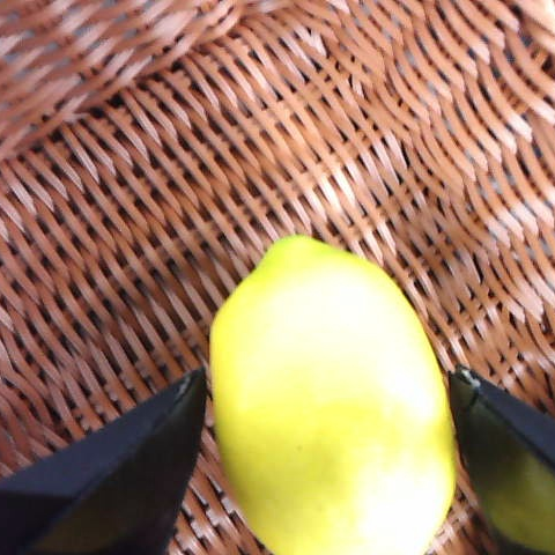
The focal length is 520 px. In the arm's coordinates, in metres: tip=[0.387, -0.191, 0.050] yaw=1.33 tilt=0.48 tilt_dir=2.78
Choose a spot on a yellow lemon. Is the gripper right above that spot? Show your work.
Yellow lemon: at (328, 452)
Going straight down, the gripper lands at: (329, 384)
Error right in the image: about -0.001 m
Error up in the image: about -0.013 m
Image right, in the arm's axes = (cos(yaw), sin(yaw)) = (cos(1.33), sin(1.33)) = (0.238, 0.971)
Image up, in the arm's axes = (-sin(yaw), cos(yaw)) = (-0.971, 0.238)
Move = error right * image right + error up * image up = -0.001 * (0.238, 0.971) + (-0.013) * (-0.971, 0.238) = (0.012, -0.004) m
New position = tip + move = (0.387, -0.191) + (0.012, -0.004) = (0.399, -0.195) m
Distance to move = sqrt(0.012^2 + (-0.004)^2) = 0.013 m
Lined up (within 0.02 m)? 0.013 < 0.02, so yes
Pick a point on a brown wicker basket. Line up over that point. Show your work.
Brown wicker basket: at (472, 174)
Going straight down, the gripper lands at: (329, 384)
Error right in the image: about 0.042 m
Error up in the image: about 0.059 m
Image right, in the arm's axes = (cos(yaw), sin(yaw)) = (cos(1.33), sin(1.33)) = (0.238, 0.971)
Image up, in the arm's axes = (-sin(yaw), cos(yaw)) = (-0.971, 0.238)
Move = error right * image right + error up * image up = 0.042 * (0.238, 0.971) + 0.059 * (-0.971, 0.238) = (-0.047, 0.055) m
New position = tip + move = (0.387, -0.191) + (-0.047, 0.055) = (0.340, -0.136) m
Distance to move = sqrt((-0.047)^2 + 0.055^2) = 0.072 m
Lined up before the move (within 0.02 m)? 0.072 >= 0.02, so no
